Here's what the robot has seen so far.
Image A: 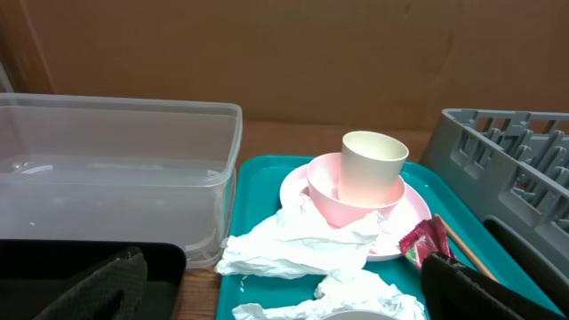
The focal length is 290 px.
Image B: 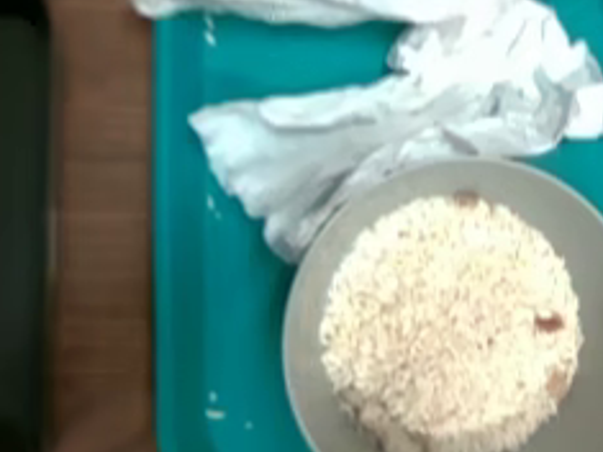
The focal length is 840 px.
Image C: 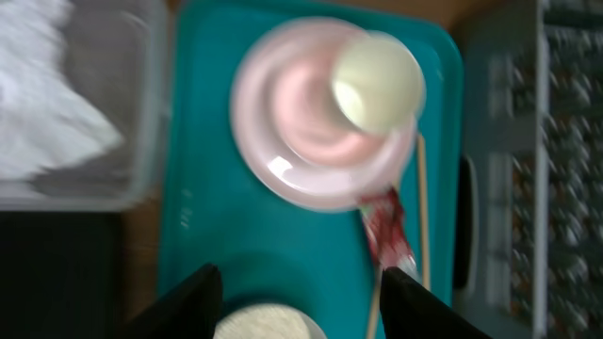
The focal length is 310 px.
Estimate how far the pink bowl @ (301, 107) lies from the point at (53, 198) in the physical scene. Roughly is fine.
~0.24 metres

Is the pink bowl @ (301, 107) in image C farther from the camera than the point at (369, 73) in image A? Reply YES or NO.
NO

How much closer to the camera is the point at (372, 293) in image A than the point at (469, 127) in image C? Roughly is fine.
0.08 metres

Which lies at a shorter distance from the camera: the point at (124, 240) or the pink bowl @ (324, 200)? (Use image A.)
the point at (124, 240)

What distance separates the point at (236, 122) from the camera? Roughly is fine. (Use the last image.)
~0.29 metres

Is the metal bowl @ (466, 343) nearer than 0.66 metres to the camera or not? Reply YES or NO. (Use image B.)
YES

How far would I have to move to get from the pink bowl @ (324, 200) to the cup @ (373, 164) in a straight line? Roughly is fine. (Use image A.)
~0.07 metres

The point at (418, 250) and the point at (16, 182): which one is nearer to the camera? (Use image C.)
the point at (16, 182)

